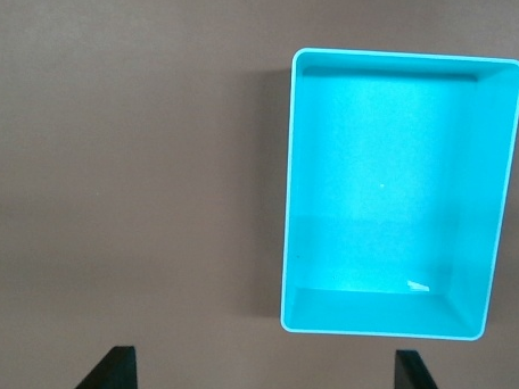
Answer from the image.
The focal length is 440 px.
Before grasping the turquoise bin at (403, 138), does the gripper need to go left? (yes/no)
no
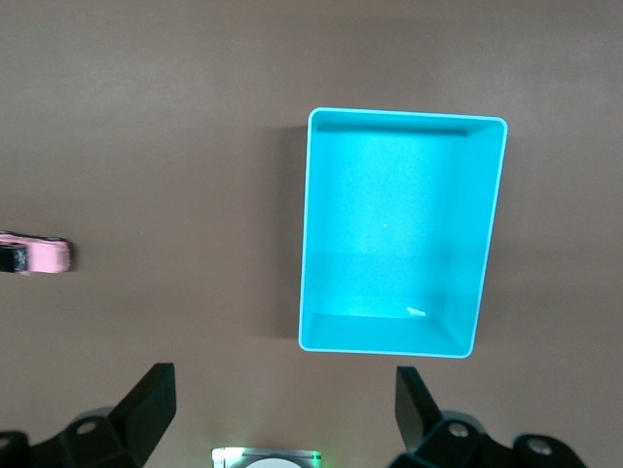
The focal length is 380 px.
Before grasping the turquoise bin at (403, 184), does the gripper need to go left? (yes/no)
no
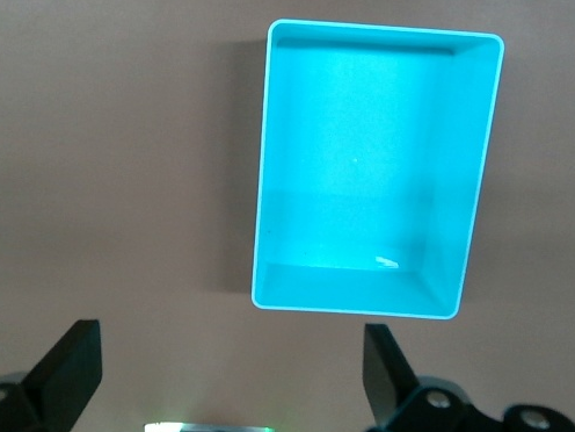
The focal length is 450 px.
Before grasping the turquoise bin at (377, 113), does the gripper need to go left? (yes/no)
no
